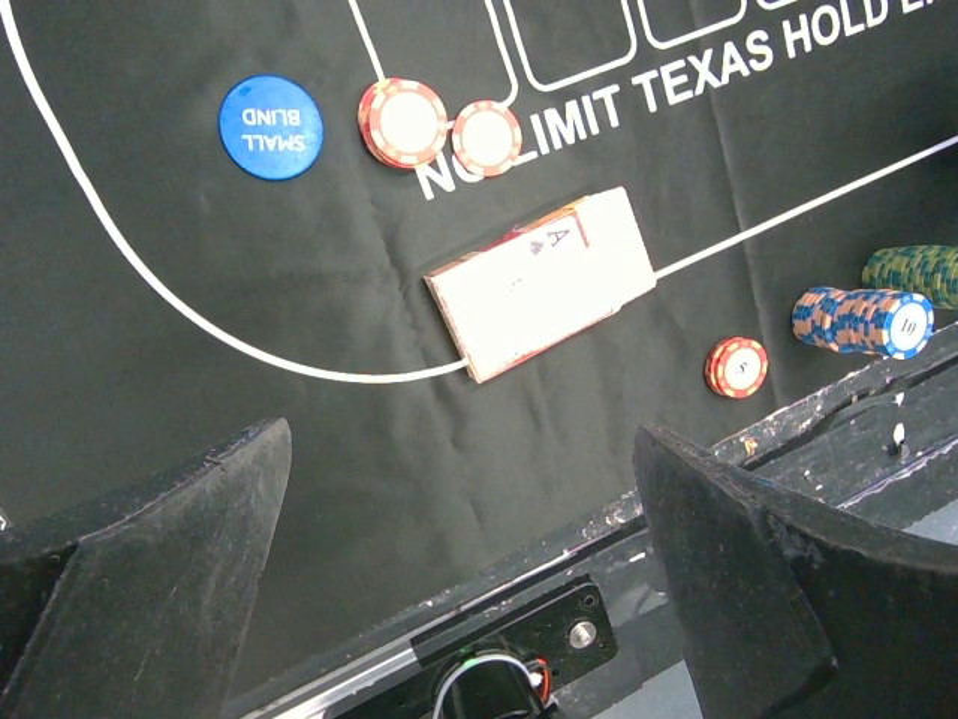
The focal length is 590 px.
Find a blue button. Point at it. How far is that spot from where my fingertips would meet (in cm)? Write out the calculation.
Where the fingertips would meet: pixel (460, 436), depth ≈ 14.9 cm
Blue button: pixel (271, 123), depth ≈ 29.0 cm
Forward = object depth - fingertip depth = 29.0 - 14.9 = 14.1 cm
Right of the fingertips ≈ -9.6 cm
Down from the fingertips ≈ -13.8 cm
Straight-line distance = √(forward² + right² + down²) = √(14.1² + (-9.6)² + (-13.8)²) = 21.9 cm
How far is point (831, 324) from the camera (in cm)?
37.8
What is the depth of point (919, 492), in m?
0.477
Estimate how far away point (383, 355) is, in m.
0.332
